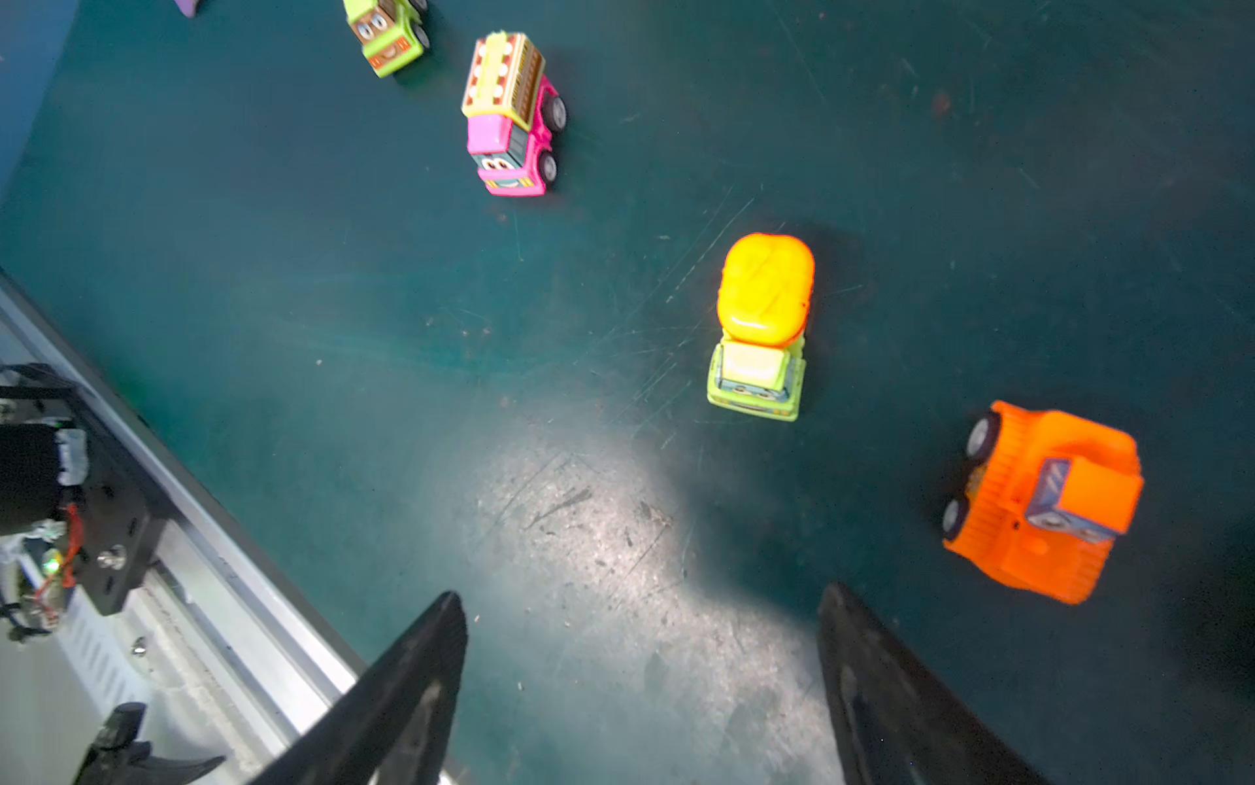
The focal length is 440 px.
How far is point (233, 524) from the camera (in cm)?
24.2
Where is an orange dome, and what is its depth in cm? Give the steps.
Location: (769, 268)
Opposite edges: (722, 281), (809, 297)
Span in pixels = √((809 - 722)² + (297 - 281)²) = 88 px
Real span ≈ 2.4 cm
Depth = focal length · real span / span in pixels = 440 · 2.4 / 88 = 12.0 cm
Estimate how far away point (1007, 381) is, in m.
0.13
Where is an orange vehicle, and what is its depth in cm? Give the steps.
Location: (1039, 516)
Opposite edges: (1015, 588), (1070, 414)
Span in pixels = √((1070 - 1015)² + (588 - 414)²) = 182 px
Real span ≈ 4.3 cm
Depth = focal length · real span / span in pixels = 440 · 4.3 / 182 = 10.4 cm
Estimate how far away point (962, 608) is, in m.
0.13
